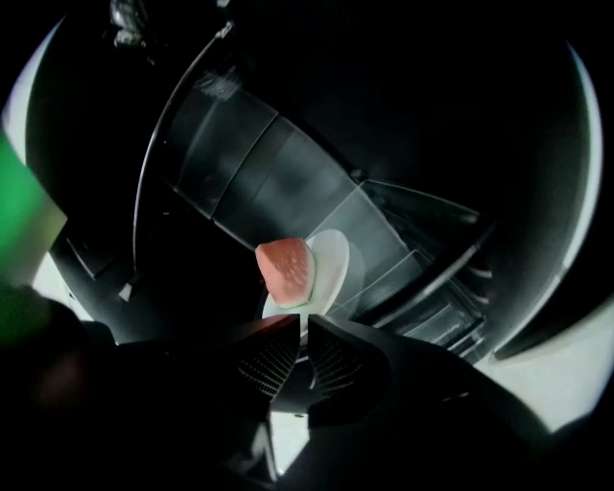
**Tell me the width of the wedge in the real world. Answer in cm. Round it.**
Roughly 6 cm.

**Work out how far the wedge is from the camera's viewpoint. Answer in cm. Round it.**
About 15 cm from the camera.

